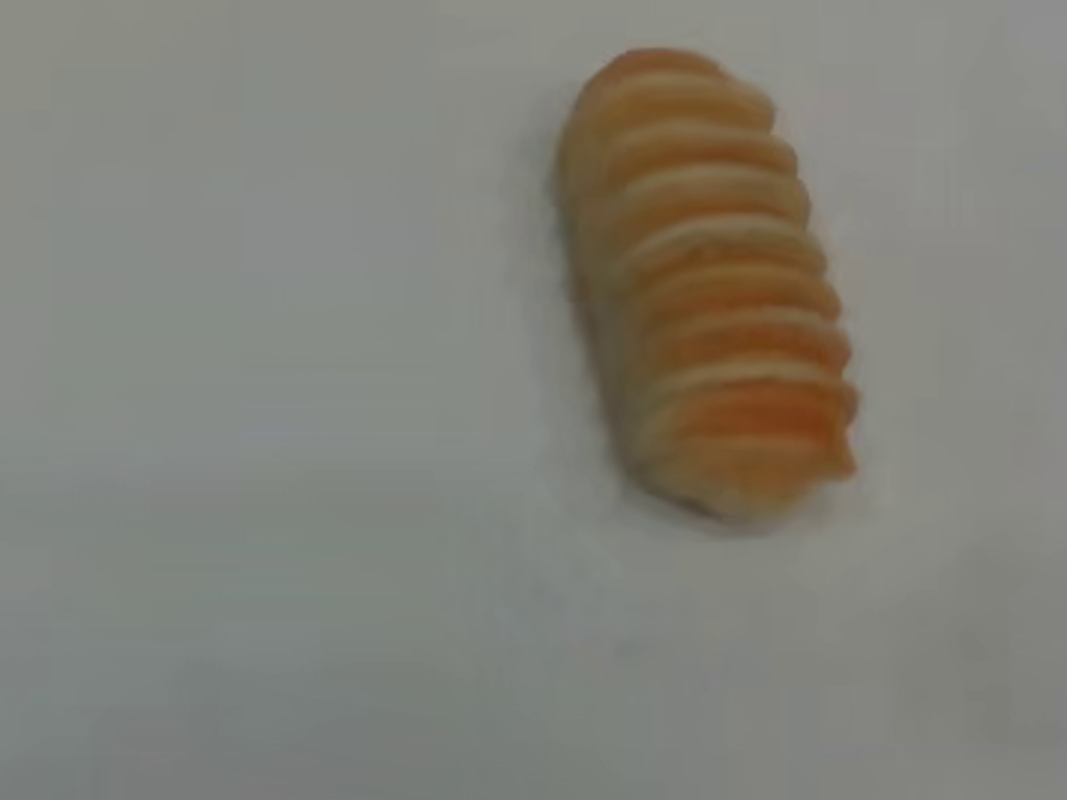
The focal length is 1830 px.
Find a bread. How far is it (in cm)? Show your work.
Position in the image: (708, 280)
Edge pixels: (581, 318), (823, 251)
Size in the image = sqrt((823 - 581)^2 + (318 - 251)^2) = 251 px
Actual size ≈ 6.6 cm
Depth = focal length * actual size / size in the image = 1830 * 6.6 / 251 = 48.1 cm
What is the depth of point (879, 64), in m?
0.574
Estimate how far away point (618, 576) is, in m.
0.488
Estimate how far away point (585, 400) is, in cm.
51.4
